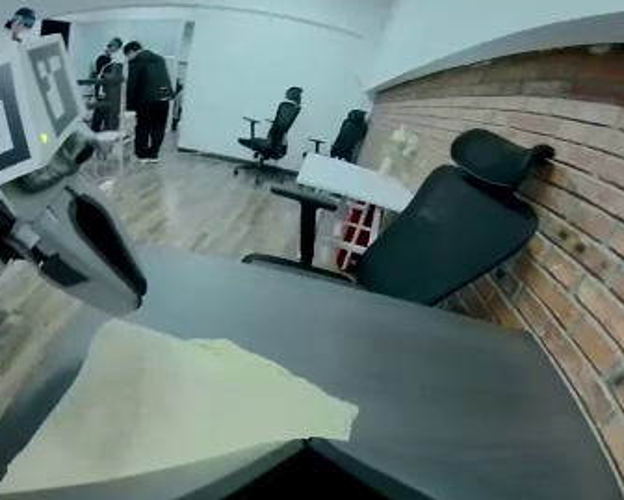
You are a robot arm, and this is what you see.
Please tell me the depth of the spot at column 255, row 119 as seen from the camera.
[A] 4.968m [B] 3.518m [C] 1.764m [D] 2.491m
B

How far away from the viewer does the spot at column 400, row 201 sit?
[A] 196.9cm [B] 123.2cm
B

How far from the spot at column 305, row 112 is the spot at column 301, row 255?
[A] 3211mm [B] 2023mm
A

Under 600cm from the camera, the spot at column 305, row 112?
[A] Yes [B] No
A

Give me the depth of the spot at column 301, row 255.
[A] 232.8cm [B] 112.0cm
B

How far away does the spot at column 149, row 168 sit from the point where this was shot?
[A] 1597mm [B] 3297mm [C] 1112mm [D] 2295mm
B

